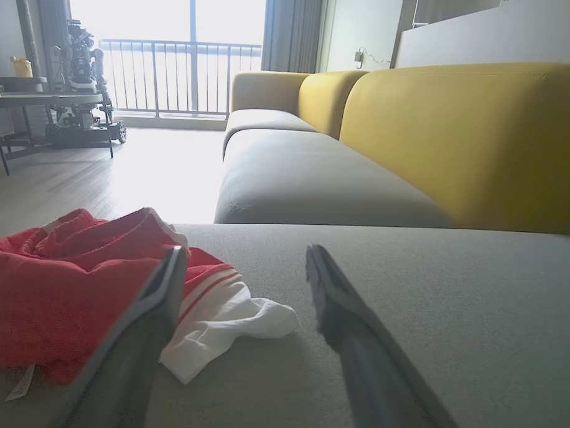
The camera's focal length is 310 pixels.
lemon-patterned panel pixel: no lemon-patterned panel in this image
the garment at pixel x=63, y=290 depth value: 0.21 m
